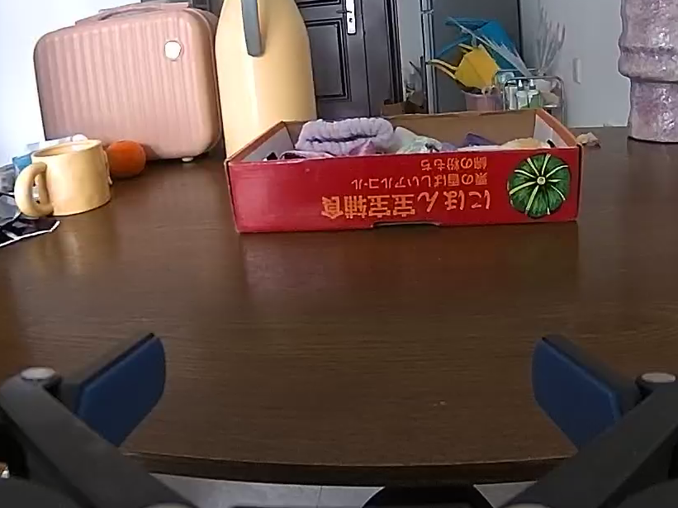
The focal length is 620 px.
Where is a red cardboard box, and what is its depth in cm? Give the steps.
Location: (484, 186)
Endpoints: (228, 179), (581, 164)
Size in pixels = sqrt((581 - 228)**2 + (179 - 164)**2) = 353 px
True size ~ 32.4 cm
Depth = focal length * true size / size in pixels = 620 * 32.4 / 353 = 56.9 cm
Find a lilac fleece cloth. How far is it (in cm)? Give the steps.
Location: (356, 134)
Endpoints: (299, 137), (393, 137)
Size in pixels = 393 - 299 = 94 px
True size ~ 10.6 cm
Depth = focal length * true size / size in pixels = 620 * 10.6 / 94 = 69.9 cm
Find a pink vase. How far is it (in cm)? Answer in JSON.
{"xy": [659, 15], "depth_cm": 77.2}
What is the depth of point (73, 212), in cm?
70.7
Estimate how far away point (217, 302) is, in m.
0.441
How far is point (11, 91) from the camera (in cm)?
316.2
